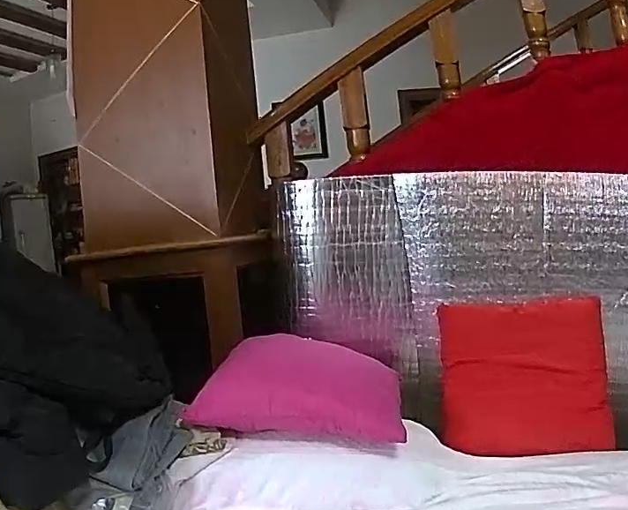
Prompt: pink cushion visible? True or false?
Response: True.

